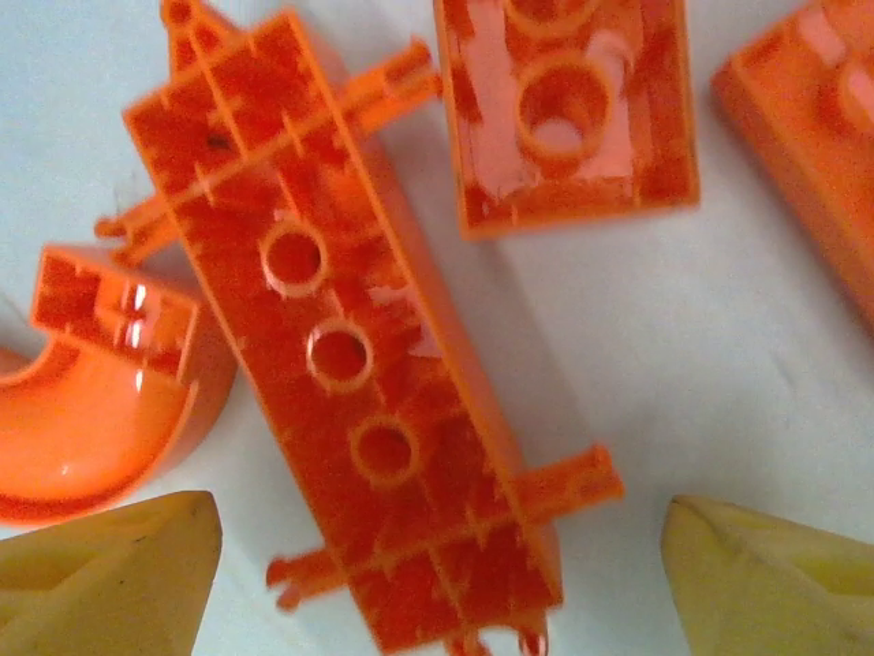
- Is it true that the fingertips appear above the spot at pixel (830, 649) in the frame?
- Yes
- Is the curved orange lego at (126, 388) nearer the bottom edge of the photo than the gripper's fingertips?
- No
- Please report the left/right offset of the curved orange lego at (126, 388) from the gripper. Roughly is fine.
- Left by 2 in
